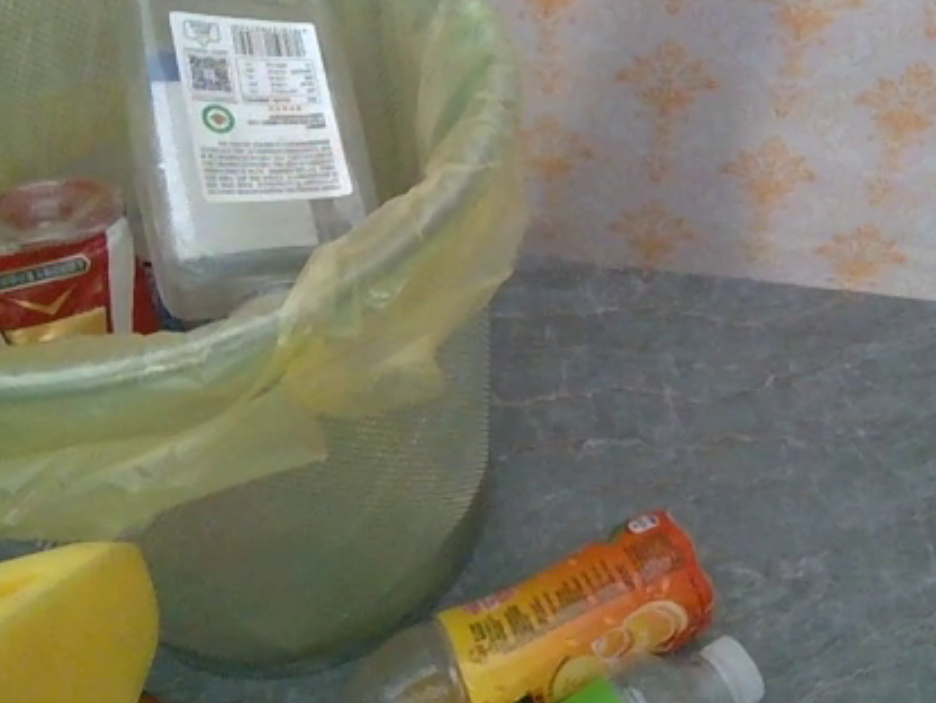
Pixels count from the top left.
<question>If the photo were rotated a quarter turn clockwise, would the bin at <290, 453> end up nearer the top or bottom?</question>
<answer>top</answer>
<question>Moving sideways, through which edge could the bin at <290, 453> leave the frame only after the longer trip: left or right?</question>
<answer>right</answer>
